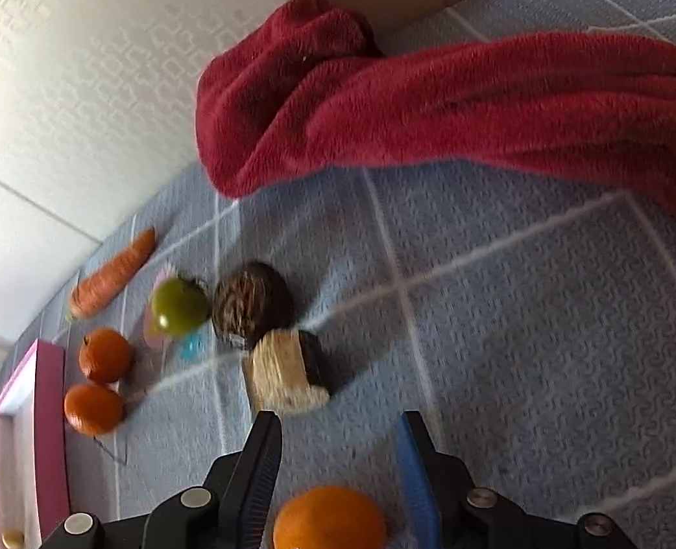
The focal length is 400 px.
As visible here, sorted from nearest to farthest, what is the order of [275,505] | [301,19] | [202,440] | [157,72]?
1. [275,505]
2. [202,440]
3. [301,19]
4. [157,72]

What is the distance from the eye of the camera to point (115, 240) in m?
0.34

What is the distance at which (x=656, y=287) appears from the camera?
110 millimetres

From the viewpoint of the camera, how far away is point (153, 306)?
20.4 centimetres

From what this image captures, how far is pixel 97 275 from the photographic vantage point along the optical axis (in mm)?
275

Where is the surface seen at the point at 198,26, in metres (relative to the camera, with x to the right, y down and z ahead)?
(-0.098, -0.180, 0.233)

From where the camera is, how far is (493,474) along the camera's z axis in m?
0.11

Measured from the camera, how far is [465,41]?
218 mm

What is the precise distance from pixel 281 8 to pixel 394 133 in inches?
5.28

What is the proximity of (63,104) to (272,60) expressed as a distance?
0.628 ft

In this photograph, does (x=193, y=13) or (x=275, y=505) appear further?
(x=193, y=13)

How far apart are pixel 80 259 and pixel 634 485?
1.590ft

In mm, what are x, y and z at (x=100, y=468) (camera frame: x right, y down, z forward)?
(-168, 131, 218)

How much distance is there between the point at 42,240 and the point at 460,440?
425 mm

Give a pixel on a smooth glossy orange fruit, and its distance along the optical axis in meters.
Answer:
(331, 531), 0.104 meters

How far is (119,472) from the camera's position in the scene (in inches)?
8.12

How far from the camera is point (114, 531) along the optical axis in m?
0.06

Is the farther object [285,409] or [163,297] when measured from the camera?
[163,297]
